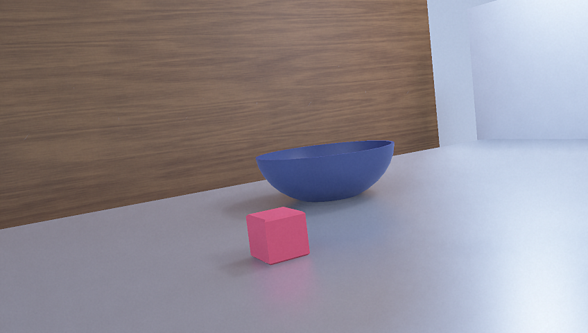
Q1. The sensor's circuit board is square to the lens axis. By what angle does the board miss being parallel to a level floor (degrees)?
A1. 84°

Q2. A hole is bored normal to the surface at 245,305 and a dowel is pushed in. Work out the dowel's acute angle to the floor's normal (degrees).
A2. 0°

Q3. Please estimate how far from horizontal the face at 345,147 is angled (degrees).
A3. 79°

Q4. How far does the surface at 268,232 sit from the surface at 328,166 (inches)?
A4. 7 inches

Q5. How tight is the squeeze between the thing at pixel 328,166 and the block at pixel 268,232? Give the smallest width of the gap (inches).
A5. 5 inches

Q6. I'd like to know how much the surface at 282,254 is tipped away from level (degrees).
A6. 90°

